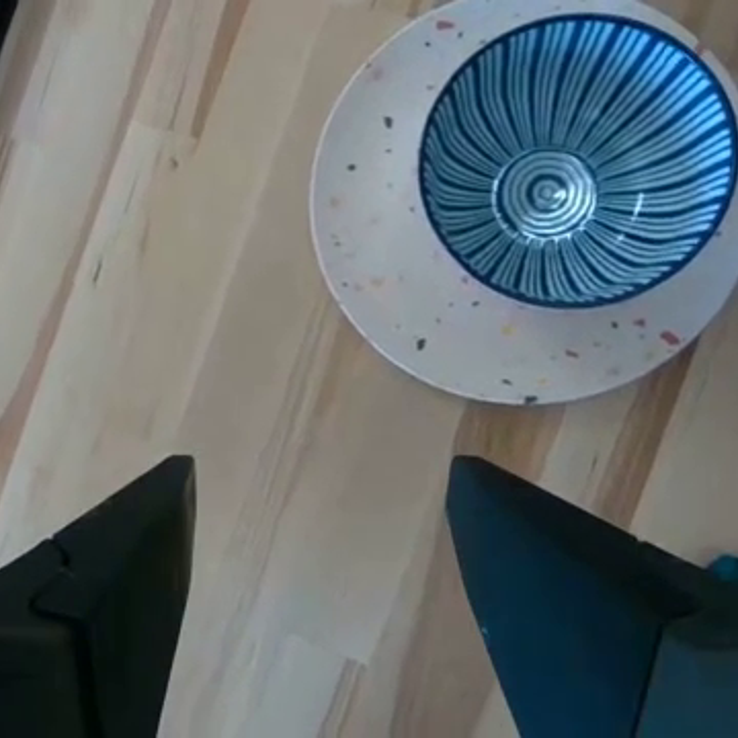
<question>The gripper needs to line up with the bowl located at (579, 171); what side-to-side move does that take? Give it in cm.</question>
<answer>right 12.3</answer>
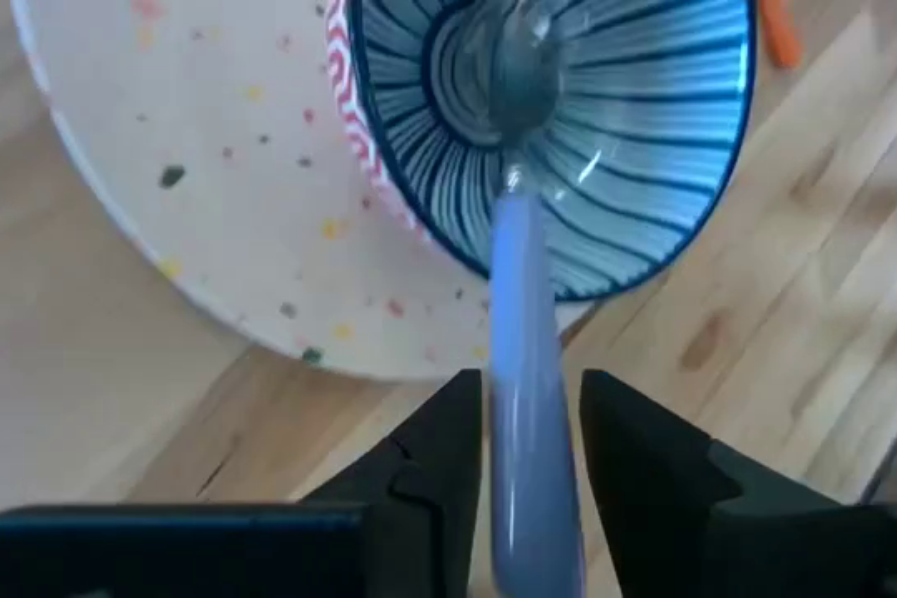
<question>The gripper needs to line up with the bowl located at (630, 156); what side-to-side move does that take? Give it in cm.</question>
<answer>right 3.1</answer>
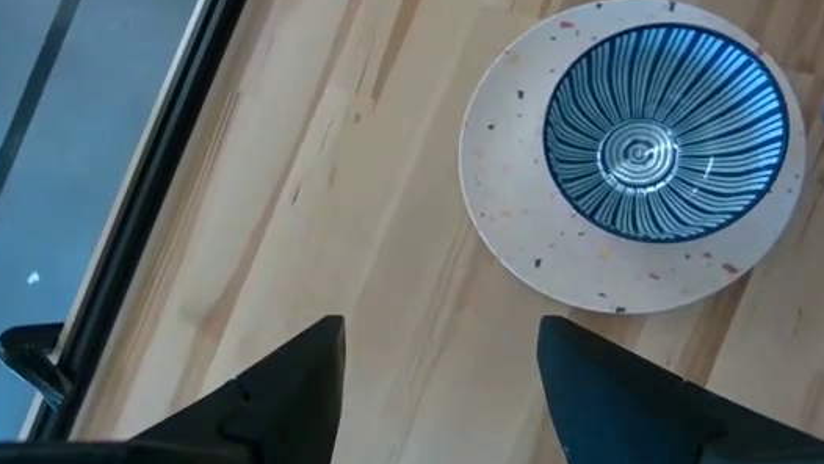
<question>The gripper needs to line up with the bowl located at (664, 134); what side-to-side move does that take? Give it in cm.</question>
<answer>right 13.9</answer>
